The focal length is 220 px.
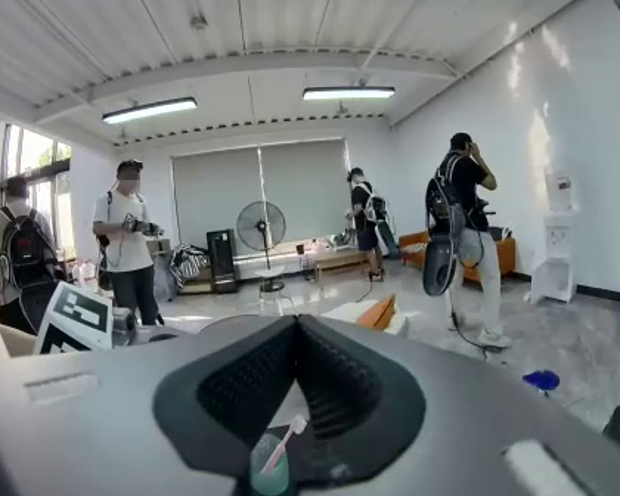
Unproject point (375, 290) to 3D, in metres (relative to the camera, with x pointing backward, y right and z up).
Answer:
(-2.959, 0.870, -0.572)

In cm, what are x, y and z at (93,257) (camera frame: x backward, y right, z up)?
(-332.4, -418.7, -37.8)

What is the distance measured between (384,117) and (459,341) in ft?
13.215

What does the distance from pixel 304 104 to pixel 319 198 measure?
173.2 cm

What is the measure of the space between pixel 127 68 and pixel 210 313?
299.7 cm

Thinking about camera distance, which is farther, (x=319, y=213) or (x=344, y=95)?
(x=319, y=213)

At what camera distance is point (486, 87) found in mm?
1824

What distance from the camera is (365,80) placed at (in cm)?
241.7

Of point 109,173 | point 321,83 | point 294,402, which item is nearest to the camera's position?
point 294,402

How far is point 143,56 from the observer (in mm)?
1272

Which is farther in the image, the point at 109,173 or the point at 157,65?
the point at 109,173

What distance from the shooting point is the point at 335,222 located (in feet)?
13.988

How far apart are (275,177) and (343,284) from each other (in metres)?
2.213

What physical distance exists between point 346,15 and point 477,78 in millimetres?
1859

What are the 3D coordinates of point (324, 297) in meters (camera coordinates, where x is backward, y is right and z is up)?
(-2.978, 0.186, -0.657)

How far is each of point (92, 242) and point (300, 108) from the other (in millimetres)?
4692

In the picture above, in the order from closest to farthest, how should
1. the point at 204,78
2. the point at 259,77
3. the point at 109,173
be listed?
1. the point at 204,78
2. the point at 259,77
3. the point at 109,173

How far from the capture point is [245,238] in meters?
3.593

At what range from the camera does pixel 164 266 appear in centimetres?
320.5

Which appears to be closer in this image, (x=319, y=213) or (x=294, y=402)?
(x=294, y=402)

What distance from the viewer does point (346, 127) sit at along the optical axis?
3810 mm

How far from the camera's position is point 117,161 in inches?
126.52

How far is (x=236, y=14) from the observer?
43.28 inches
